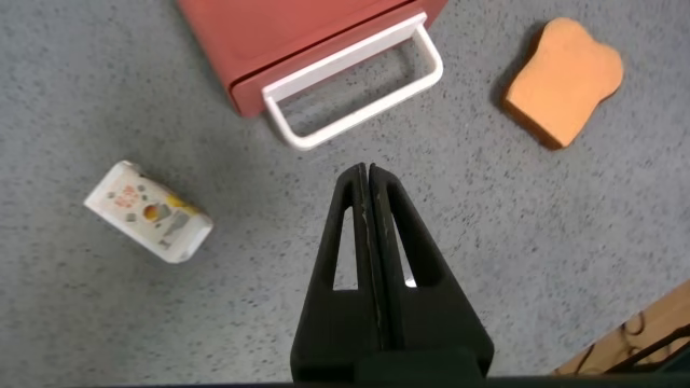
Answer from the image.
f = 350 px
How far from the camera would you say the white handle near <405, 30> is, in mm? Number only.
289

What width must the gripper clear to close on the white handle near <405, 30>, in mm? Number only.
56

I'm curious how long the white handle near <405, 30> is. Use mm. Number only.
148

